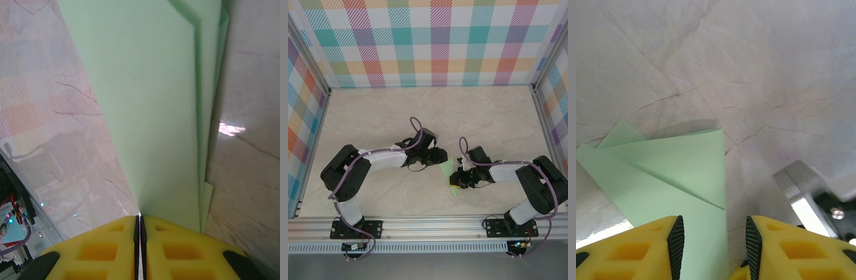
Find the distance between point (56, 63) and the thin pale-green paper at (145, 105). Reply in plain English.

The distance separating point (56, 63) and the thin pale-green paper at (145, 105) is roughly 6.2 cm.

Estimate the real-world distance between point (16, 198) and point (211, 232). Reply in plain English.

The distance separating point (16, 198) and point (211, 232) is roughly 41.3 cm.

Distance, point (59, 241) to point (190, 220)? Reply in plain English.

Going straight from point (59, 241) to point (190, 220) covers 27.2 cm.

